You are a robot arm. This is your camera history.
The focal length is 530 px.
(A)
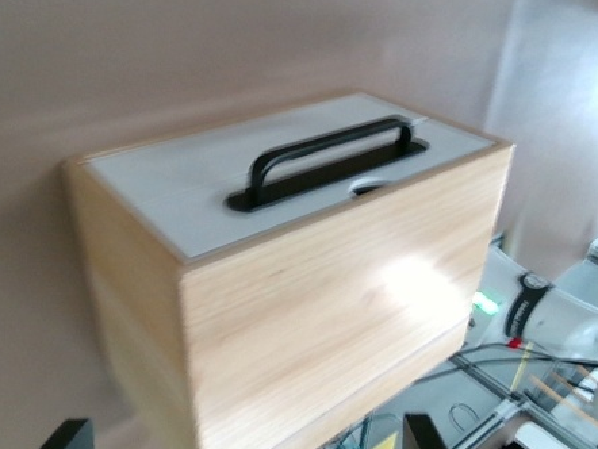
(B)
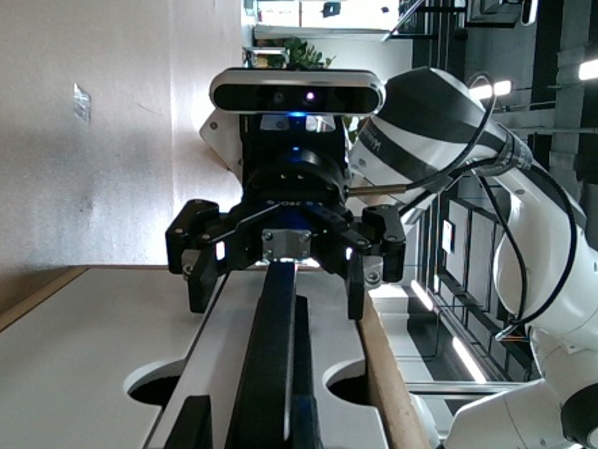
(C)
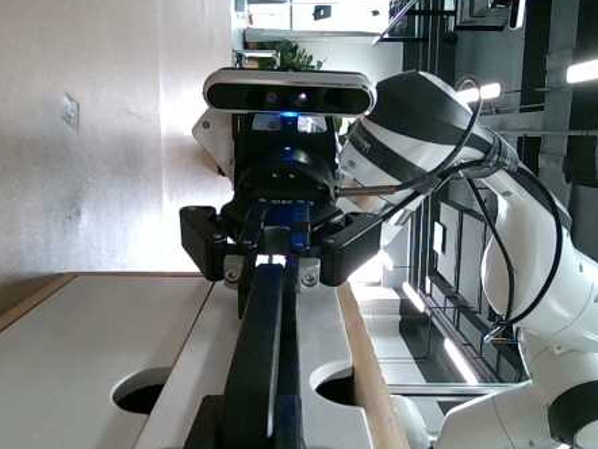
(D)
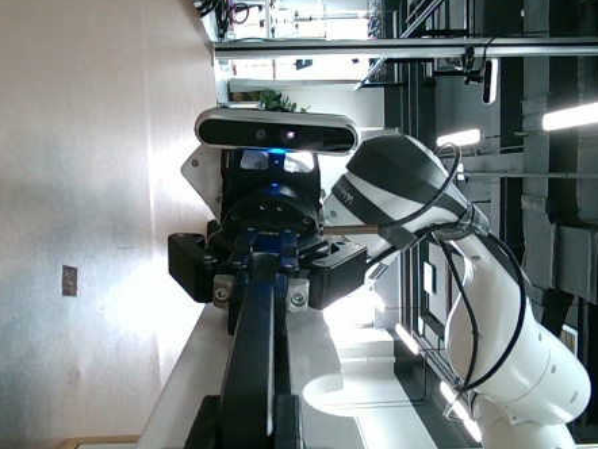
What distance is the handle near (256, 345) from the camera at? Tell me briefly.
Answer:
Close to 0.170 metres.
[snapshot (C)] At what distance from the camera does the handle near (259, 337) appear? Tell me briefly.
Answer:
Somewhere near 0.172 metres.
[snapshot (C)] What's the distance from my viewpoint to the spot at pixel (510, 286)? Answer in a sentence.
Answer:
Its depth is about 0.556 metres.
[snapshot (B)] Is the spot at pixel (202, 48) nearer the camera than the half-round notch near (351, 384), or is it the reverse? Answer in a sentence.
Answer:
The closer one is the half-round notch near (351, 384).
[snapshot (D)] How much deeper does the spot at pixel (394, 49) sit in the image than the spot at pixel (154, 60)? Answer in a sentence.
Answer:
My estimate is 0.671 metres.
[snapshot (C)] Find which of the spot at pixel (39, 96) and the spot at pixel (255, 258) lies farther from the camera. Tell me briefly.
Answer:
Looks like the spot at pixel (39, 96).
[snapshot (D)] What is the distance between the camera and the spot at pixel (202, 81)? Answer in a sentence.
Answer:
Its depth is about 1.201 metres.
